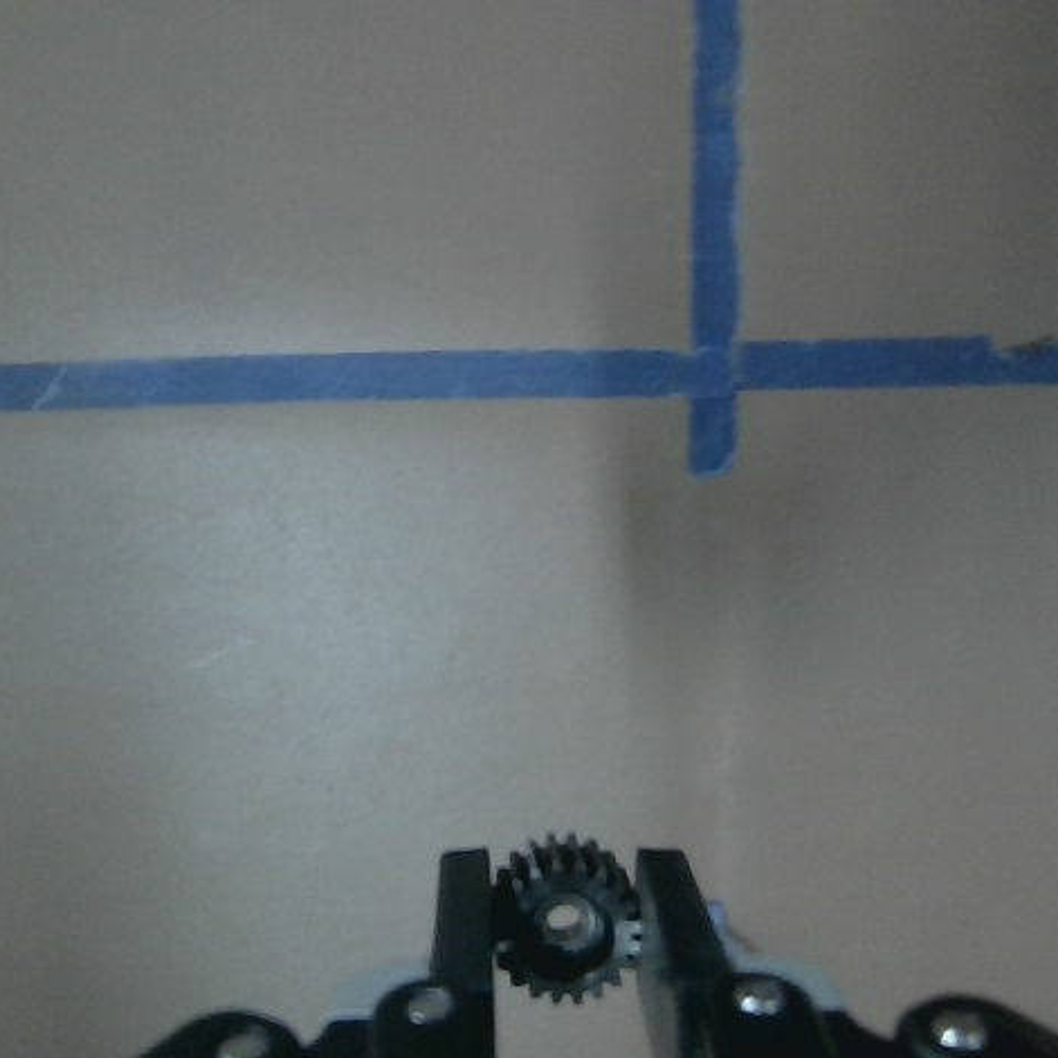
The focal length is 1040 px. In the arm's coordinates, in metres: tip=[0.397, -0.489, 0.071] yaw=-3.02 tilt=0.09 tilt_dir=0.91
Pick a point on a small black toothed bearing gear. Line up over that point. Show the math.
Small black toothed bearing gear: at (567, 908)
Going straight down, the gripper lands at: (562, 915)
Error right in the image ≈ 0.001 m
Error up in the image ≈ 0.003 m
Image right, in the arm's axes = (cos(yaw), sin(yaw)) = (cos(-3.02), sin(-3.02)) = (-0.993, -0.121)
Image up, in the arm's axes = (-sin(yaw), cos(yaw)) = (0.121, -0.993)
Move = error right * image right + error up * image up = 0.001 * (-0.993, -0.121) + 0.003 * (0.121, -0.993) = (-0.001, -0.003) m
Target = tip + move = (0.397, -0.489) + (-0.001, -0.003) = (0.396, -0.492) m
Distance to move = sqrt((-0.001)^2 + (-0.003)^2) = 0.003 m
Lined up already (within 0.02 m)? 0.003 < 0.02, so yes
